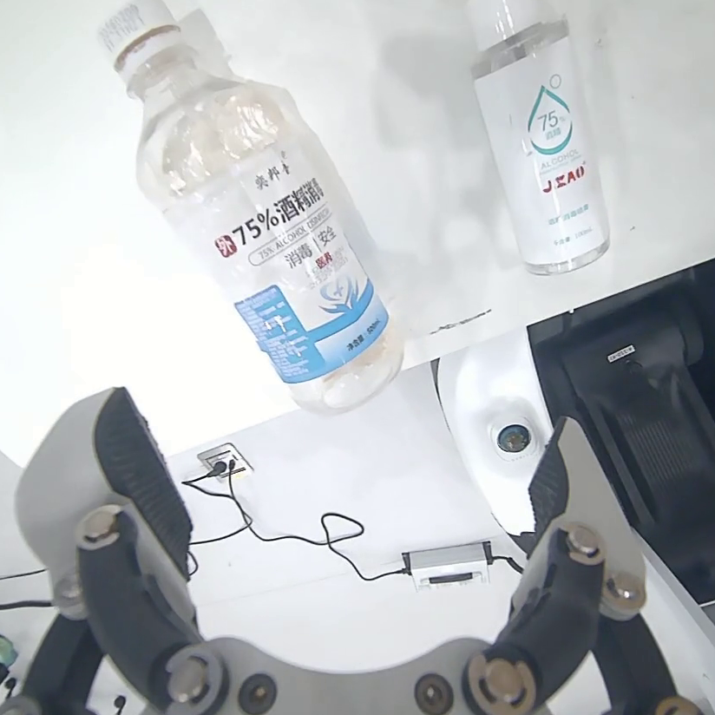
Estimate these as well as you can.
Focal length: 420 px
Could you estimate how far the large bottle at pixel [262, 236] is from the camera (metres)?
0.161
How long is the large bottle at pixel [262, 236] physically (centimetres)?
18.3
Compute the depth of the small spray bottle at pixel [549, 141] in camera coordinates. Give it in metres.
0.159
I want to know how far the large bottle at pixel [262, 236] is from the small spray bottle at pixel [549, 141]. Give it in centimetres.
12.0
